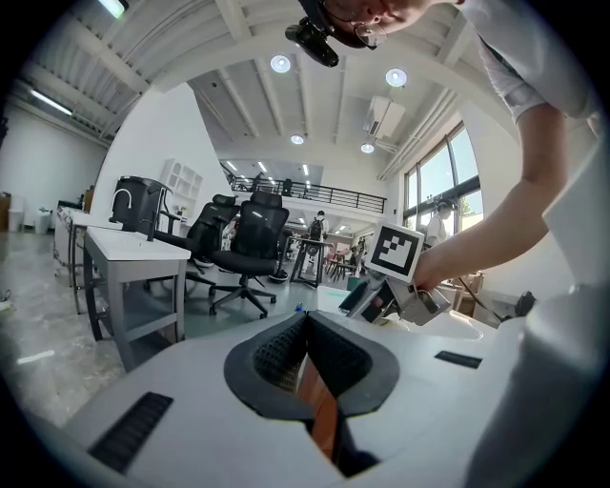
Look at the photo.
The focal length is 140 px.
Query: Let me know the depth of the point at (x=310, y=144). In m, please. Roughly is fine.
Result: 6.28
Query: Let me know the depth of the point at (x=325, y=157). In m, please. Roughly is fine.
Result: 6.37
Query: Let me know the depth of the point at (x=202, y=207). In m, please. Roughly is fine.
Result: 3.32
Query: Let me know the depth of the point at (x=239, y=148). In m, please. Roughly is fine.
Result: 6.23
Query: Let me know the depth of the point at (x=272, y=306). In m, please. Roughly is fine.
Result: 1.40
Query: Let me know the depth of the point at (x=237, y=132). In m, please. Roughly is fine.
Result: 5.74
